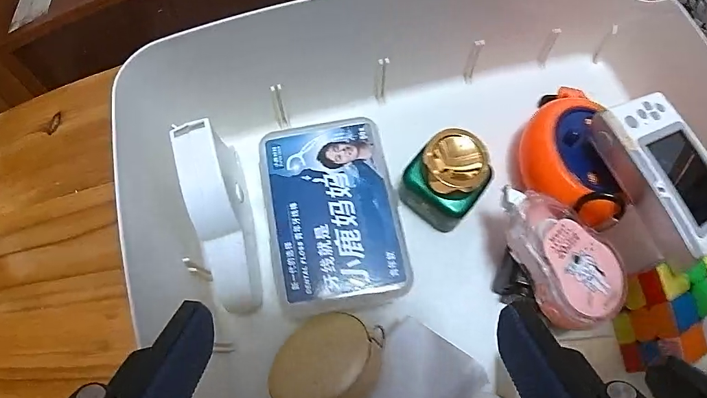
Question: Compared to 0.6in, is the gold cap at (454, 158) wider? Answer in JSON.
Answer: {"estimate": true}

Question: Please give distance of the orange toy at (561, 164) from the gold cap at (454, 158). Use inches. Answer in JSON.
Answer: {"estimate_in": 2.3}

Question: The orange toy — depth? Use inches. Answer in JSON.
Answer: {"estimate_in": 7.5}

